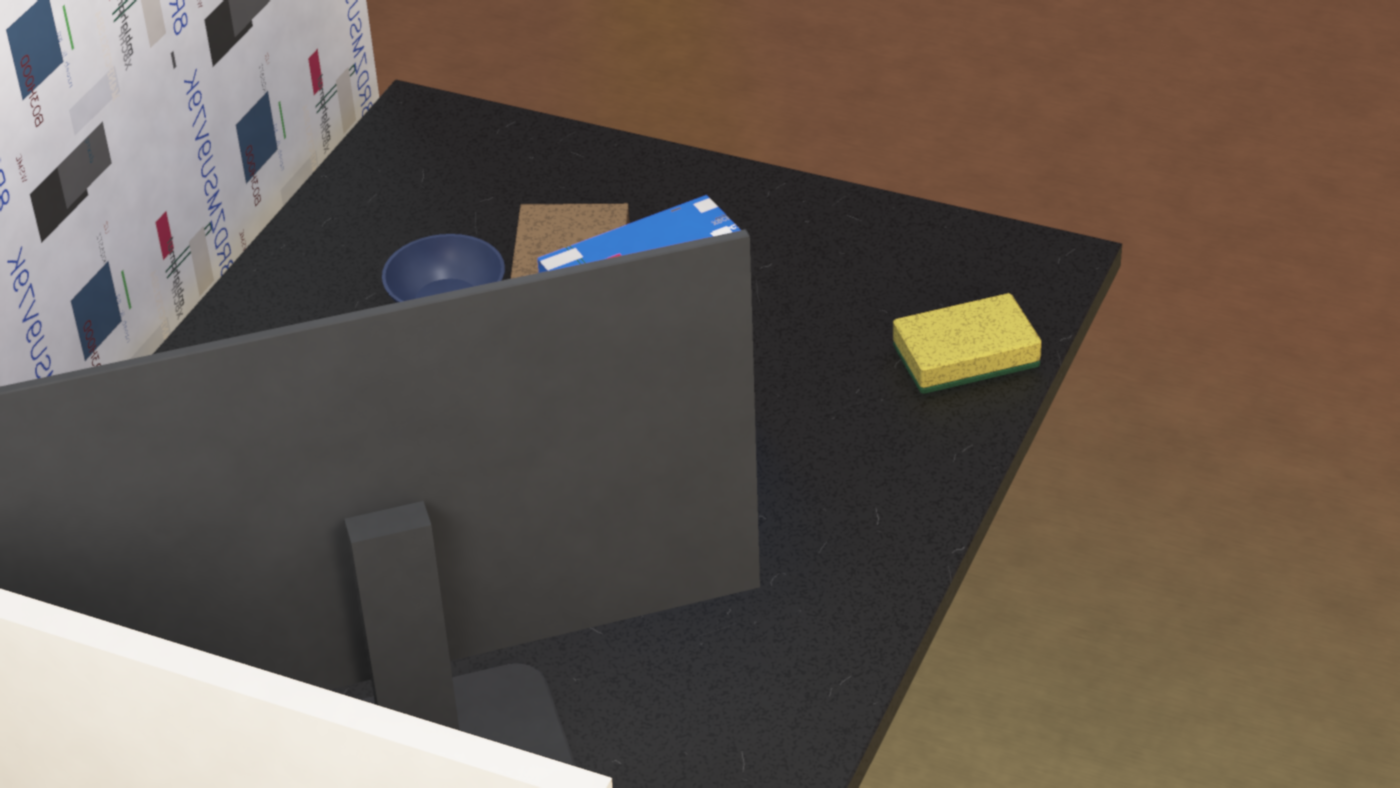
* **the sponge seen at (966, 343) depth from viewpoint:** 2.36 metres.
* **the bowl seen at (441, 266) depth from viewpoint:** 2.50 metres.
* **pixel (400, 99) depth from viewpoint:** 2.72 metres.
* **pixel (544, 102) depth from viewpoint:** 3.83 metres.
* **pixel (768, 110) depth from viewpoint:** 3.80 metres.
* **pixel (274, 233) depth from viewpoint:** 2.57 metres.
* **foreground pick, pixel (128, 545) vs pixel (917, 658):** Pixel (128, 545).
* **Euclidean distance the bowl seen at (441, 266) to pixel (917, 658):** 0.63 metres.
